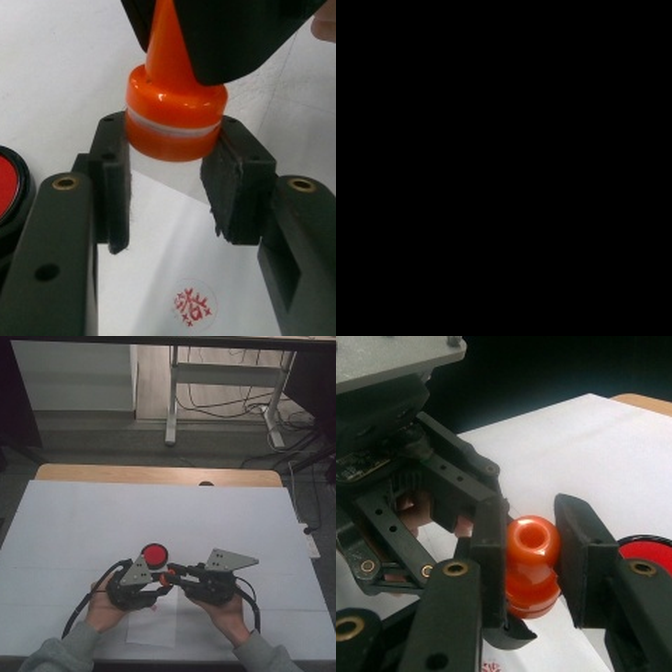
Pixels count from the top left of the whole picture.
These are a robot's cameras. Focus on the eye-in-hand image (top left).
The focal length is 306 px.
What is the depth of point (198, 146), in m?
0.086
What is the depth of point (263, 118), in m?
0.210
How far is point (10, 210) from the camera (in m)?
0.160
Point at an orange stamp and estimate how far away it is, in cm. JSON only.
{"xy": [172, 117], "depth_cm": 7.7}
